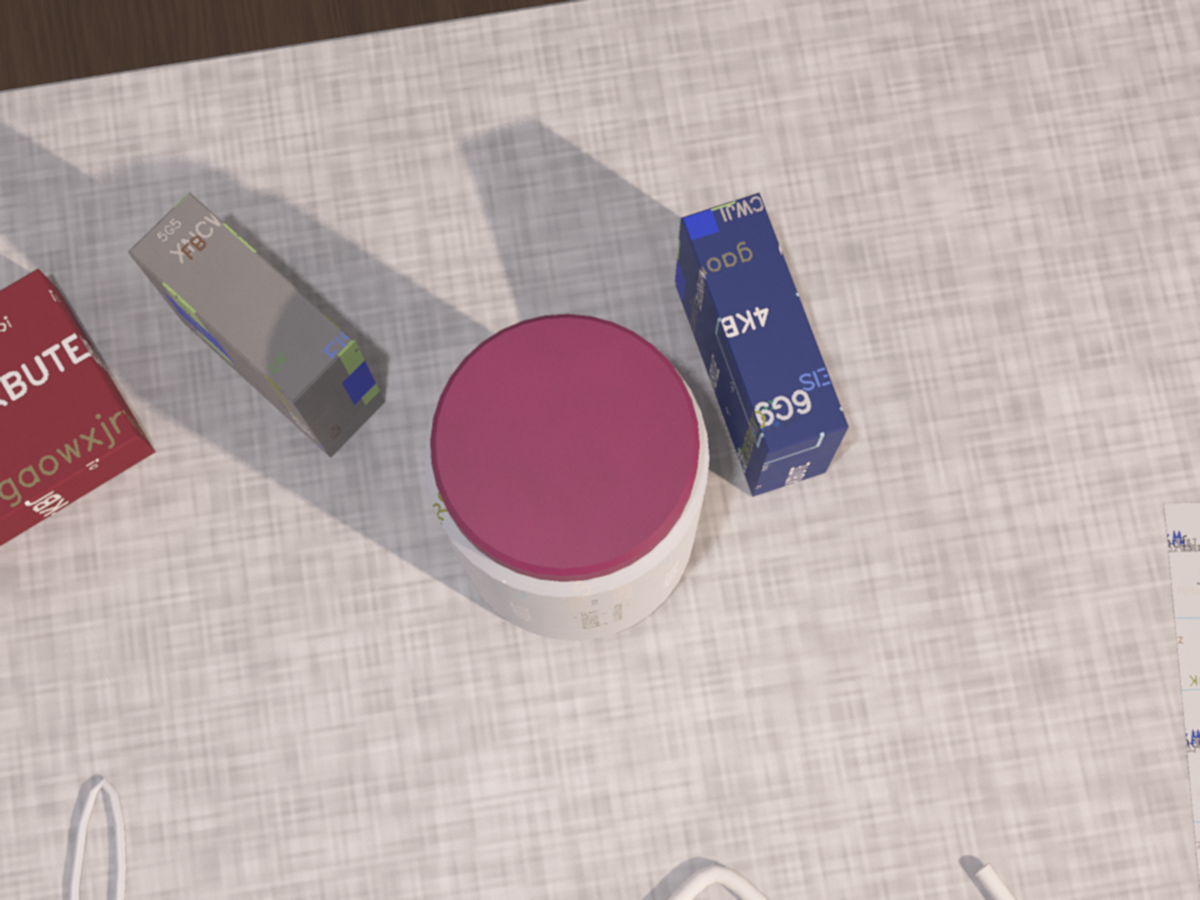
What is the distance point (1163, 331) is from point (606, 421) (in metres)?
0.257

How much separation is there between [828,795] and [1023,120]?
274 millimetres

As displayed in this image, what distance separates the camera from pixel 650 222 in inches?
27.25

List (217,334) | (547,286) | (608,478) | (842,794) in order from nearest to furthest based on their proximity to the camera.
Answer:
(608,478), (217,334), (842,794), (547,286)

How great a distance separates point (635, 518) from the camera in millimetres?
534

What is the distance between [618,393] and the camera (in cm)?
54.3

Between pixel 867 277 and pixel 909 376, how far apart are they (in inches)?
1.66

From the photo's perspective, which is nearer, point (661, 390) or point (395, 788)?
point (661, 390)

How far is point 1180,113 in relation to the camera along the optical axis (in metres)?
0.700

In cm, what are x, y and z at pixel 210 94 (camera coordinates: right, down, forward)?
(-15.4, -14.1, 70.7)

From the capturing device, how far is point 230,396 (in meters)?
0.677

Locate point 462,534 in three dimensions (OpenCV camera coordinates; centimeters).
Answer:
(-4.2, 2.6, 55.0)

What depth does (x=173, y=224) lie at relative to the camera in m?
0.608

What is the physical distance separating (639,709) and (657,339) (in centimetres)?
14.1

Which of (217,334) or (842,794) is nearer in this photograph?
(217,334)

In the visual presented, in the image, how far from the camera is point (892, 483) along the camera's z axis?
2.188ft

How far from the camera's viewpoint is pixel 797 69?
70.6cm
